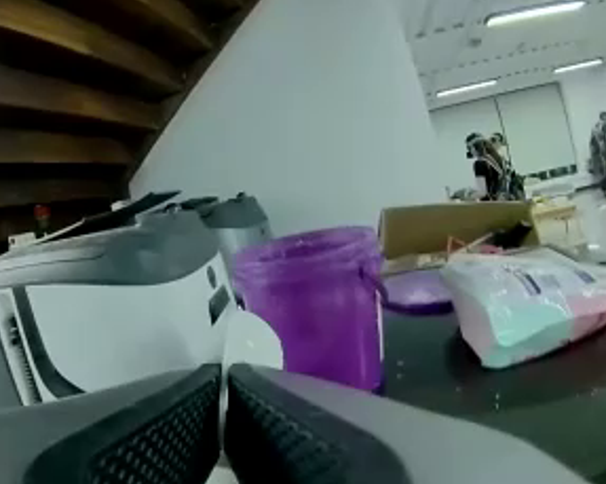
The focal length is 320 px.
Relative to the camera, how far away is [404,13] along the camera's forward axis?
278.8 cm

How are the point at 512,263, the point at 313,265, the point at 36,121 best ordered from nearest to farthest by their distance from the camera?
the point at 313,265
the point at 512,263
the point at 36,121

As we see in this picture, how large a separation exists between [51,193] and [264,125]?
48.19 inches

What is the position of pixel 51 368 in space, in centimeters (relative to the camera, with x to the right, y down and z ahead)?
(-44.8, 24.9, 45.8)

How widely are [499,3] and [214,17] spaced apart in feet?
10.569

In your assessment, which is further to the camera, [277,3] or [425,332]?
[277,3]

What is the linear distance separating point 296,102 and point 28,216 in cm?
163.1

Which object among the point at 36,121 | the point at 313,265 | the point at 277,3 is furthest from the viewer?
the point at 277,3

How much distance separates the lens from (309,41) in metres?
1.514

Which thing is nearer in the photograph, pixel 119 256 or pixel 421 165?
pixel 119 256

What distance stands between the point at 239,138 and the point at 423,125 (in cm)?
99.4

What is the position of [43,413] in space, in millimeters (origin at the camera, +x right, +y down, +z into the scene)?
(-60, 44, 57)

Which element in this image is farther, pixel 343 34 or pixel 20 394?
pixel 343 34

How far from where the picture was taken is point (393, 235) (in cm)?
114.6

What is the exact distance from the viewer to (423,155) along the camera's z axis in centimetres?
167.8

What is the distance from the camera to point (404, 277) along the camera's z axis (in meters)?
0.641

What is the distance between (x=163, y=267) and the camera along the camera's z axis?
547 mm

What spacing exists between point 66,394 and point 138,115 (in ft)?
4.899

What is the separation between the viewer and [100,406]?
0.066 metres

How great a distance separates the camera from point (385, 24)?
1506 millimetres

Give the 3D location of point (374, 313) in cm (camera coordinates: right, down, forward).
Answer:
(7.3, 7.2, 32.4)

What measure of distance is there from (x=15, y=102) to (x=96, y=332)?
1013 millimetres

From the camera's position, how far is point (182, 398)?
0.276ft
